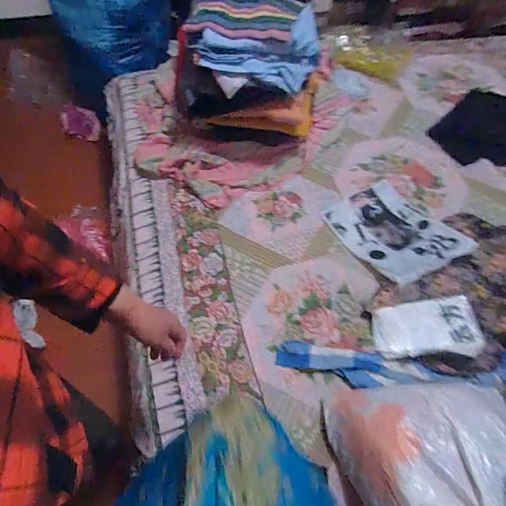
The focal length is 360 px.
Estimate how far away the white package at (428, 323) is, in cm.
84.5
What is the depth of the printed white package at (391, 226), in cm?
96.6
